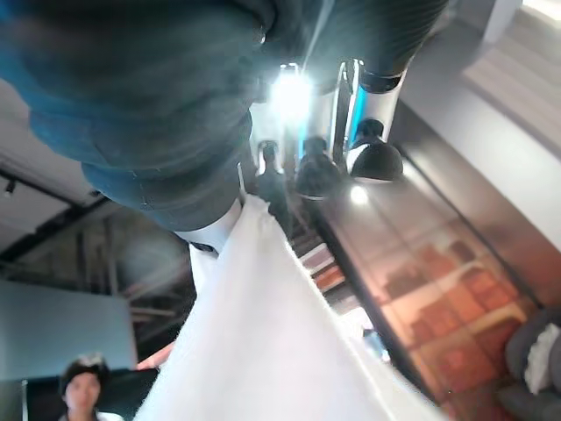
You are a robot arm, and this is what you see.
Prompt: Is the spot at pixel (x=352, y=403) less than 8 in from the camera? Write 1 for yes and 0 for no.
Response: 1

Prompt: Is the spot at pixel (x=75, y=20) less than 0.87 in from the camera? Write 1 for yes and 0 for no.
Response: 0

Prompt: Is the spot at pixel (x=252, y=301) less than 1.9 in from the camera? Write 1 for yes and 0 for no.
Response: 0

